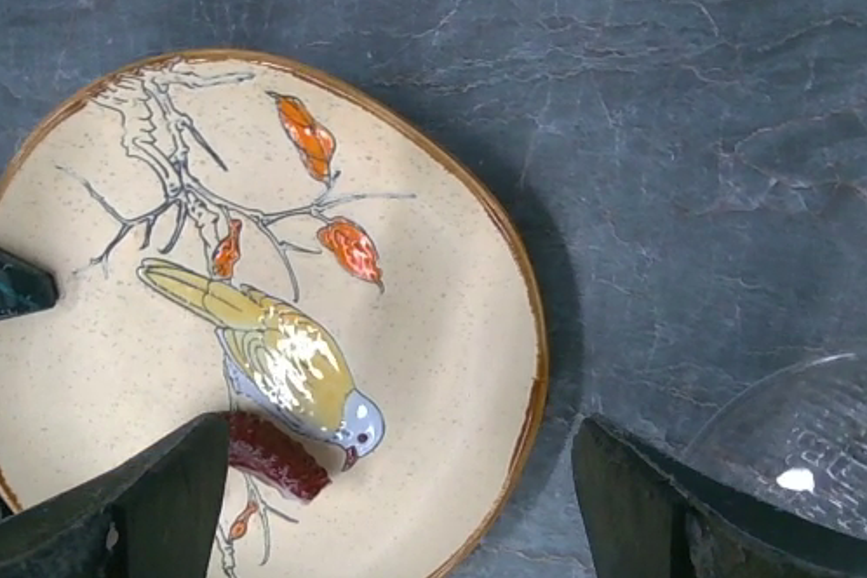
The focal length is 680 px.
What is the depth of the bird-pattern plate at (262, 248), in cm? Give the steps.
True span ≈ 20.0 cm
Edge pixels: (2, 180), (502, 504)
Apparent span = √((502 - 2)² + (504 - 180)²) = 596 px
Distance from the camera = focal length × true span / apparent span = 680 × 20.0 / 596 = 22.8 cm
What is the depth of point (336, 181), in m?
0.224
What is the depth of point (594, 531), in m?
0.135
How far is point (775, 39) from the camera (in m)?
0.198
